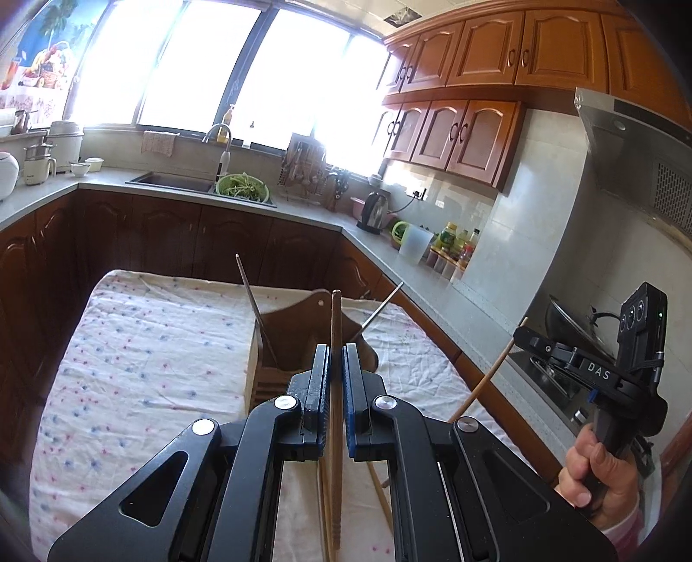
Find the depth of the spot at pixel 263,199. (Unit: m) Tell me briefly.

Somewhere near 1.38 meters.

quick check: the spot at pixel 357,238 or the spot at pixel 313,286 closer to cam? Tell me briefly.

It's the spot at pixel 357,238.

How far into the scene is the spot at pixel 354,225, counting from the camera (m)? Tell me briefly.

Somewhere near 1.52 meters.

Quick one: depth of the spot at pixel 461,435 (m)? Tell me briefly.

That's 0.06 meters.

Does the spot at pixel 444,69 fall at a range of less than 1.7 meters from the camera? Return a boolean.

True

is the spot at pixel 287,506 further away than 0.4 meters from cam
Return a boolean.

False

